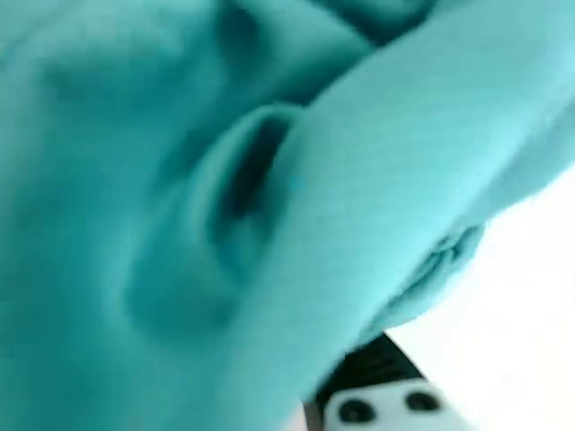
**Please tell me the depth of the surface at (488, 379) as seen from the camera. [centimetres] Tell me briefly.**
Looks like 14.4 centimetres.

**Judging from the image, how far is the surface at (488, 379) from the surface at (497, 367)? [centimetres] Tell me briefly.**
The distance is about 0.6 centimetres.

**How far away from the viewer does the surface at (451, 368) sit? [centimetres] Tell me briefly.**
Maybe 14.3 centimetres.

**How far does the camera sit from the surface at (564, 354)? [centimetres] Tell me briefly.**
It's about 13.9 centimetres away.

**What's the z-distance of the surface at (537, 409) from the camera? [centimetres] Tell me briefly.**
The depth is 14.7 centimetres.

**dist the surface at (447, 357) to the surface at (483, 358)? [centimetres] Tell me briefly.**
Just about 1.2 centimetres.

**At what distance from the camera does the surface at (483, 358) appear? [centimetres] Tell me briefly.**
The depth is 14.1 centimetres.

